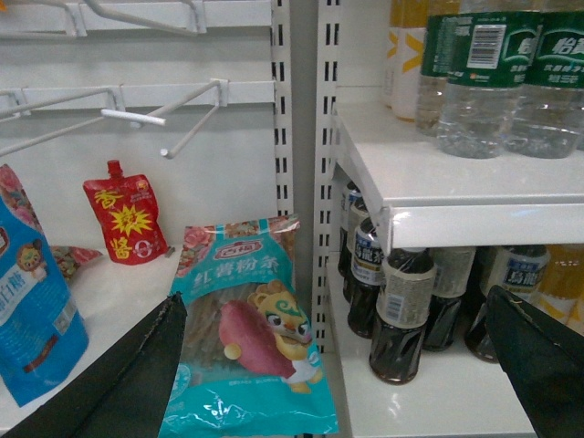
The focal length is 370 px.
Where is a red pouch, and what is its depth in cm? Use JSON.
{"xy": [123, 219], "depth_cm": 57.8}
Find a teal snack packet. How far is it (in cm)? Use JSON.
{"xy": [245, 347], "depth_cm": 39.6}
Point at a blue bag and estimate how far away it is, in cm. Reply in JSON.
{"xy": [32, 310], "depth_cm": 38.7}
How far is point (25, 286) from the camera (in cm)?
38.6
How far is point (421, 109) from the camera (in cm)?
40.0
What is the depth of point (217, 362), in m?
0.384
